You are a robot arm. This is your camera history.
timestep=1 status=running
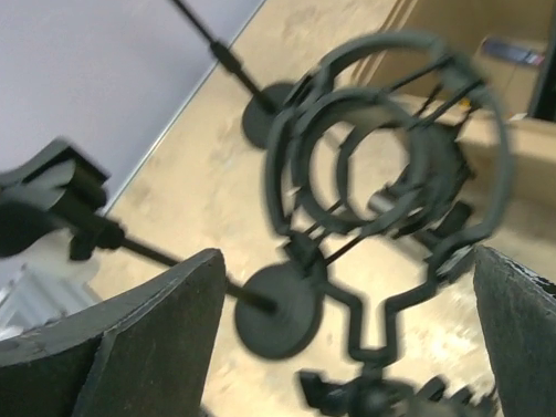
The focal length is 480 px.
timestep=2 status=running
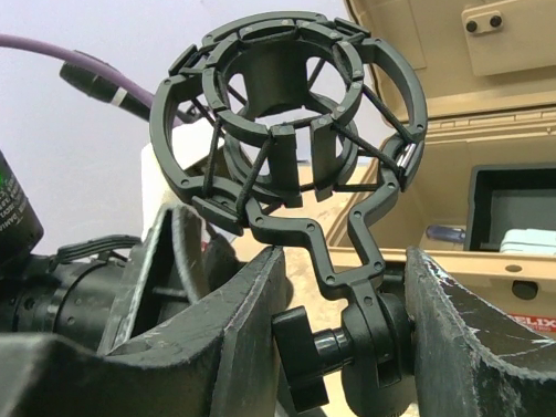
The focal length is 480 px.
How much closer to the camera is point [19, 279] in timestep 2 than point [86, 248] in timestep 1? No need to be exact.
8 centimetres.
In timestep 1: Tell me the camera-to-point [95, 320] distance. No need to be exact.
10 centimetres.
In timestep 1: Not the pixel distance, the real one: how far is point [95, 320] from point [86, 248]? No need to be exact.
26 centimetres.
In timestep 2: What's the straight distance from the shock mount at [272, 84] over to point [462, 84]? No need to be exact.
51 centimetres.
